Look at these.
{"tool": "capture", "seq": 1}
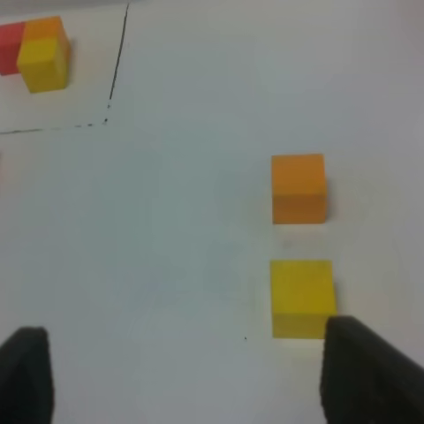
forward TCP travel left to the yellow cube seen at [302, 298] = 201 millimeters
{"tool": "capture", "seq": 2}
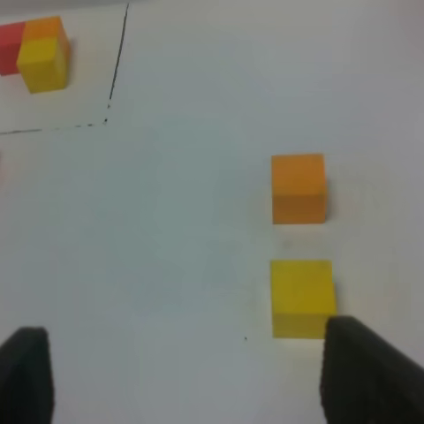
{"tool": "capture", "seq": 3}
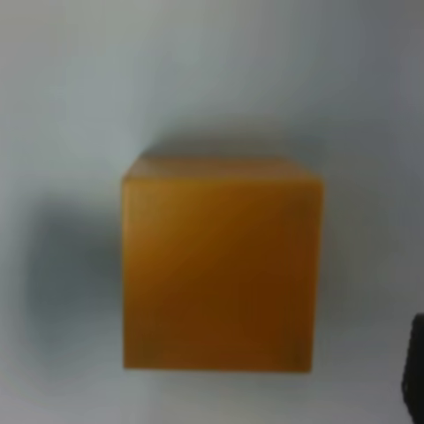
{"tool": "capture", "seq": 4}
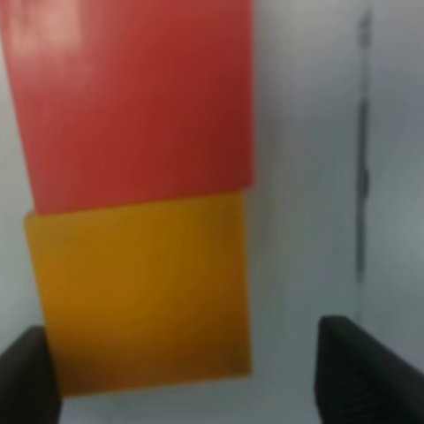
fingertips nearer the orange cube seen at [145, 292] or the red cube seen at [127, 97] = The orange cube
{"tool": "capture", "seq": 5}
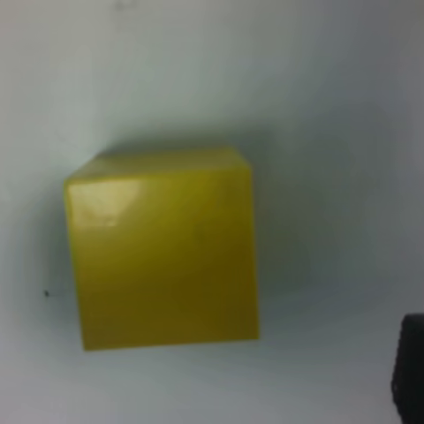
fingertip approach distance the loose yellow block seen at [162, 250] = 6 millimeters
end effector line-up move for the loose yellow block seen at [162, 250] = 3 millimeters to the left / 21 millimeters up
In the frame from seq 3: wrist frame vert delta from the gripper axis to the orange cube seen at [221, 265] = 23 millimeters up
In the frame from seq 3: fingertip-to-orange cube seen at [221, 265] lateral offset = 9 millimeters to the right
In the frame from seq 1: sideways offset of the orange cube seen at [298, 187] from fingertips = 108 millimeters to the right
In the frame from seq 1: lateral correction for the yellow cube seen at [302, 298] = 94 millimeters to the right
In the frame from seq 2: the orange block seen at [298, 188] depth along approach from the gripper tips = 281 millimeters
